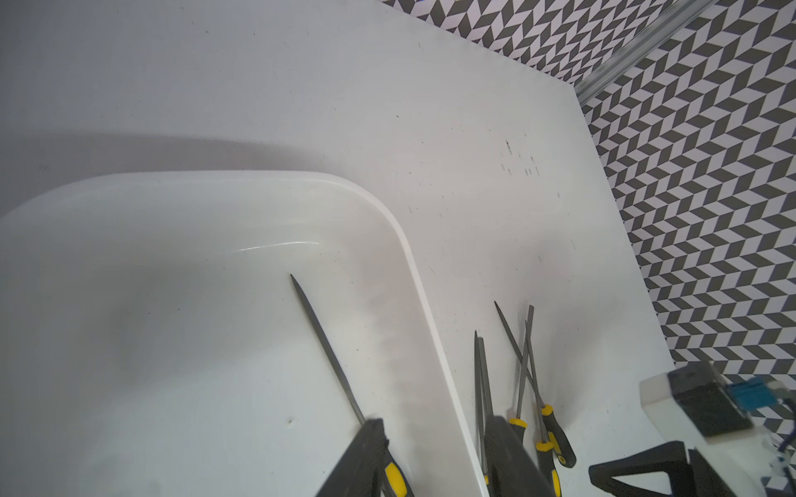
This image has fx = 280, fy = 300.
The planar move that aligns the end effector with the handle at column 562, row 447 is 15.5 cm to the right and 20.7 cm down.
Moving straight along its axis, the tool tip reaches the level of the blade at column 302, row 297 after 10.7 cm.
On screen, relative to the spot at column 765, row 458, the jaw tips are higher.
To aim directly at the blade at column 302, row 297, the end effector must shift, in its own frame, down.
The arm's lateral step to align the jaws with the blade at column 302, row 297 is 8.1 cm to the left.
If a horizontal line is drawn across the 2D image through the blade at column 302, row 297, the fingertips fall below it.
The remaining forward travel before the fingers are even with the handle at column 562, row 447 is 11.3 cm.
